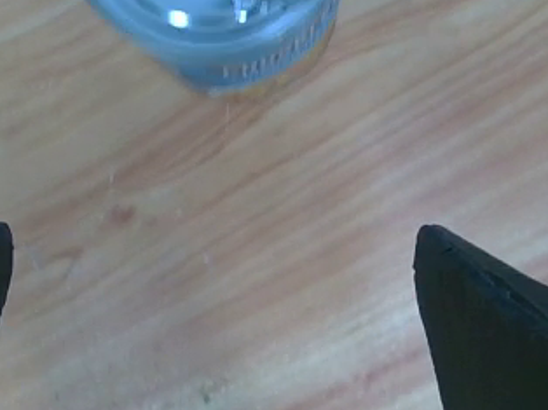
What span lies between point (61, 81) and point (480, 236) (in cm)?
19.6

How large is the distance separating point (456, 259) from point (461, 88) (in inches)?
7.23

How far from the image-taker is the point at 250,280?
300 millimetres

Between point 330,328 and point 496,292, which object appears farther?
point 330,328

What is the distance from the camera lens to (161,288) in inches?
11.86

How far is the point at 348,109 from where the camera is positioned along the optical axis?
29.5 centimetres

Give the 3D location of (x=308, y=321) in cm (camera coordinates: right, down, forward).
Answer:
(1.4, 5.0, 30.0)

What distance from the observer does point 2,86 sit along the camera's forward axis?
0.30 m

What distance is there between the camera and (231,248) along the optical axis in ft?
0.98

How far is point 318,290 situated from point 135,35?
0.15 metres

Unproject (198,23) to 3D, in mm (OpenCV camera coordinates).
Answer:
(-22, -51, 188)

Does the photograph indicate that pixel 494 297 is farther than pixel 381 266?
No

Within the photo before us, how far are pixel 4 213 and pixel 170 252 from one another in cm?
7.8

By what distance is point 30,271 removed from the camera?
30.3cm

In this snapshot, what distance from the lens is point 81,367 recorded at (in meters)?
0.30

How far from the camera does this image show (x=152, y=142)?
29.8cm

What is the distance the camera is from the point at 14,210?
302 millimetres

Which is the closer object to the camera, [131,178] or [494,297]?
[494,297]

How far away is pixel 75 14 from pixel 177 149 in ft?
0.25

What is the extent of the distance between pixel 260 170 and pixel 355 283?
0.209ft

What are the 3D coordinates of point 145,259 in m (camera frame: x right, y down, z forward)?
(-0.057, 0.024, 0.301)
